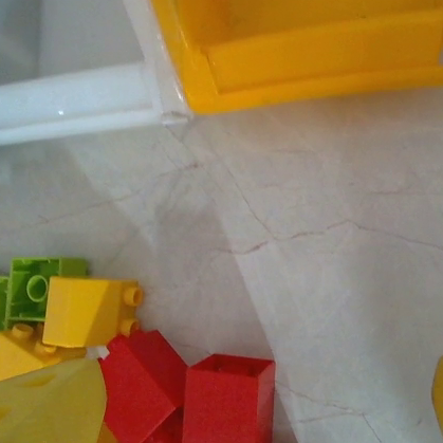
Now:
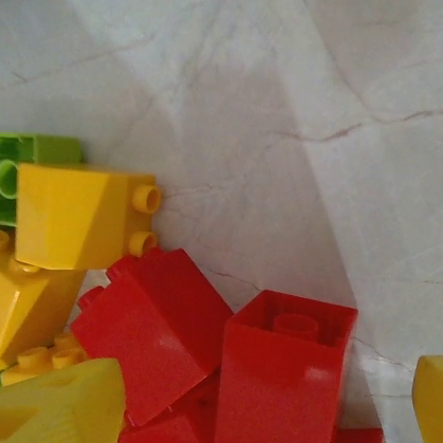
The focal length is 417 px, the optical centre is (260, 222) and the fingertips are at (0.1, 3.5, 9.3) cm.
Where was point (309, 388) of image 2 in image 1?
[242, 406]
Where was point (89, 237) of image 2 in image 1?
[94, 323]
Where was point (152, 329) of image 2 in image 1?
[138, 382]
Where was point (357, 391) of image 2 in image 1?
[280, 420]
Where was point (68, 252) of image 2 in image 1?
[80, 334]
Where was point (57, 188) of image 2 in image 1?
[75, 291]
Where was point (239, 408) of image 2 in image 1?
[197, 425]
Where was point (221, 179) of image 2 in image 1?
[183, 281]
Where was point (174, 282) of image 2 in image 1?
[152, 351]
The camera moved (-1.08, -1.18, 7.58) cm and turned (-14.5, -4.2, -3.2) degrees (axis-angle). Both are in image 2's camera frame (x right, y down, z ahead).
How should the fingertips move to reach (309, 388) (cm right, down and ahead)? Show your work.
Same point in image 1: (242, 406)
Lens distortion: small
Corrected for the turn = (242, 406) rotated by (14.5, 4.2, 3.2) degrees = (266, 290)
Shift in y = 290 - 388 = -98 px
Pixels from centre = 290 - 222 = 68 px
Depth = (focal length * move down - pixels from centre * move ahead) / shift = (417 * (-1.18) - 68 * 7.58) / (-98) = (-492.06 - 515.44) / (-98) = -1007.5 / (-98) = 10.3 cm
Right of the camera = (x - centre x) * depth / focal length = (309 - 260) * 10.3 / 417 = 1.2 cm
Down from the camera = (y - centre y) * depth / focal length = (388 - 222) * 10.3 / 417 = 4.1 cm
From the fingertips = (right, down, depth) - fingertips = (1.2, 4.1, 10.3) - (0.1, 3.5, 9.3) = (1.1, 0.6, 1.0) cm
Would the fingertips close on that exact spot? maybe
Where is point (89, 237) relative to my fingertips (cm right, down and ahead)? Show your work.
Same point in image 1: (94, 323)
Lens distortion: small
Corrected for the turn = (94, 323) rotated by (14.5, 4.2, 3.2) degrees = (130, 206)
Shift in x = 130 - 89 = 41 px
Pixels from centre = 130 - 260 = -130 px
Depth = (focal length * move right - pixels from centre * move ahead) / shift = (417 * (-1.08) - (-130) * 7.58) / 41 = (-450.36 - (-985.4)) / 41 = 535.04 / 41 = 13.0 cm
Right of the camera = (x - centre x) * depth / focal length = (89 - 260) * 13.0 / 417 = -5.3 cm
Down from the camera = (y - centre y) * depth / focal length = (237 - 222) * 13.0 / 417 = 0.5 cm
From the fingertips = (right, down, depth) - fingertips = (-5.3, 0.5, 13.0) - (0.1, 3.5, 9.3) = (-5.4, -3.0, 3.7) cm
Would the fingertips close on that exact spot? no
